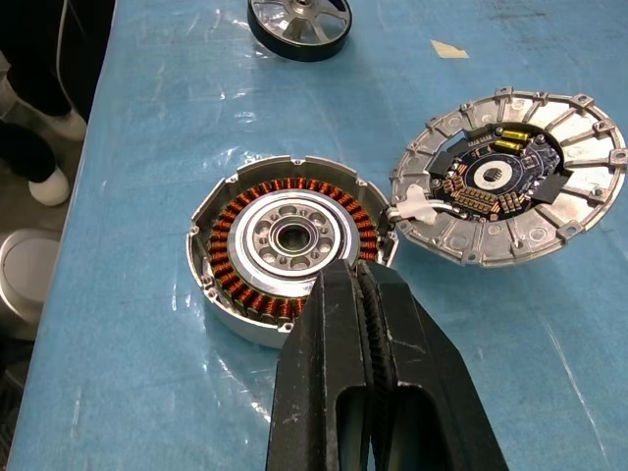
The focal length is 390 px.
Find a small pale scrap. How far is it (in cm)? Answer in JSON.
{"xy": [447, 51], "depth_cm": 33.8}
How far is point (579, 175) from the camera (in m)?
0.153
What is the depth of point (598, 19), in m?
0.372
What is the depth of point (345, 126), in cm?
28.0
